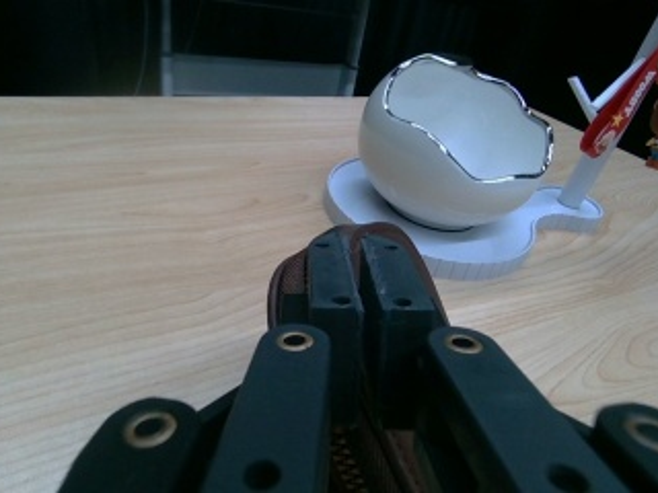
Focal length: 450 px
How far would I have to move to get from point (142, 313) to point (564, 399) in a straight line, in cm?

Looks like 22.7 centimetres.

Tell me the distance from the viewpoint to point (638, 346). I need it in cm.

Maybe 28.5 centimetres.

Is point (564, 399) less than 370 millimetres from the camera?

Yes

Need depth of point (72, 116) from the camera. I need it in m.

I'd say 0.413 metres.

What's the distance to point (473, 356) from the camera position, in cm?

Its depth is about 7.0 centimetres.

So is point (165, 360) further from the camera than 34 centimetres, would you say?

No

